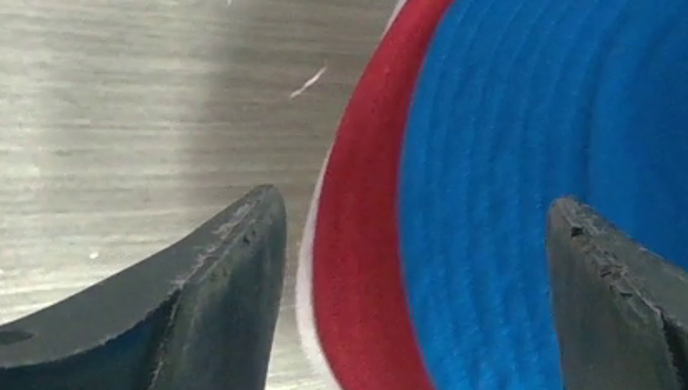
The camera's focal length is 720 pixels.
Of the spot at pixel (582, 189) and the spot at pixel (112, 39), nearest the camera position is the spot at pixel (582, 189).
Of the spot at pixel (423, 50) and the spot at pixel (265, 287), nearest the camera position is the spot at pixel (265, 287).
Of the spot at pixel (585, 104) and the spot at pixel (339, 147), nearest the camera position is the spot at pixel (585, 104).
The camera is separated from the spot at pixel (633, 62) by 186 millimeters.
